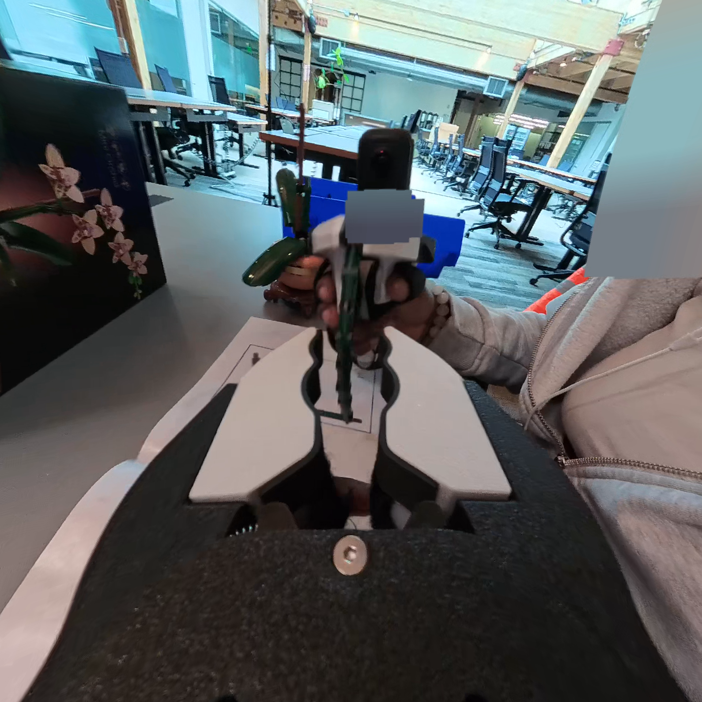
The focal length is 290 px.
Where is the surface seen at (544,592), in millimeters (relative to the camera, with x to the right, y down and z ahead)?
(30, 37, 45)

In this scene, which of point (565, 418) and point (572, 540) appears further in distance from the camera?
point (565, 418)

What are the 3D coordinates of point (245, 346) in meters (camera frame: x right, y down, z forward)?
(-0.109, -0.005, 0.305)

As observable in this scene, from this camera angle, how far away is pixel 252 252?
498mm

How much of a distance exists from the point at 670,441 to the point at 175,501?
0.851 feet

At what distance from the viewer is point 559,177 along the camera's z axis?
4.341 meters

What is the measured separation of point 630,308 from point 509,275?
9.577 ft

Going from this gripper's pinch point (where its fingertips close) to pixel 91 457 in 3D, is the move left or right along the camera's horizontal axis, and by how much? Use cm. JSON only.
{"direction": "left", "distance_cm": 16.9}

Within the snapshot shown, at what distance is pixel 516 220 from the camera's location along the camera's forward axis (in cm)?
413.8

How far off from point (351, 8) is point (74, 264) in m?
7.312

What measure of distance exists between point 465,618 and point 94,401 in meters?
0.280

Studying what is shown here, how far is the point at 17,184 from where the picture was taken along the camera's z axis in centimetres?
19.7

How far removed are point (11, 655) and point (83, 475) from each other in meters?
0.082

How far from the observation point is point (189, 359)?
277 mm

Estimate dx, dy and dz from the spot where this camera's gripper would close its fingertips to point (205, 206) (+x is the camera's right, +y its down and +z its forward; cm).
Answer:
(-32.5, -31.5, 51.3)

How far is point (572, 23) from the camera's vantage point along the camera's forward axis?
4.484 m

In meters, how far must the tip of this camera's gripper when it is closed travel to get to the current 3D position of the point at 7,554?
0.206

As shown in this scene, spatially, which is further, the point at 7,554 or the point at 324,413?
the point at 324,413

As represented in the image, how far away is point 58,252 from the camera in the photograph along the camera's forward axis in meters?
0.232

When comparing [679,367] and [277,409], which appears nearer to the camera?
[277,409]

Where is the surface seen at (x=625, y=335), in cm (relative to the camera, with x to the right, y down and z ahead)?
(22.6, -1.3, 24.3)

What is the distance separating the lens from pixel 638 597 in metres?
0.165

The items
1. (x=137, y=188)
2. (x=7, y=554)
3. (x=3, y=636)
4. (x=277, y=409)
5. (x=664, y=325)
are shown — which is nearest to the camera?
(x=277, y=409)

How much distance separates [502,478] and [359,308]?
6.47 inches

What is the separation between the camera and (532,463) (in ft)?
0.225

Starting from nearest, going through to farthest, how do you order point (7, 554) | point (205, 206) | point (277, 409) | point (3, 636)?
point (277, 409)
point (3, 636)
point (7, 554)
point (205, 206)

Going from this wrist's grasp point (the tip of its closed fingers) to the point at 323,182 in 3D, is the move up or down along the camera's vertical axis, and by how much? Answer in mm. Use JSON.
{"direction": "up", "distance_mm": 309}
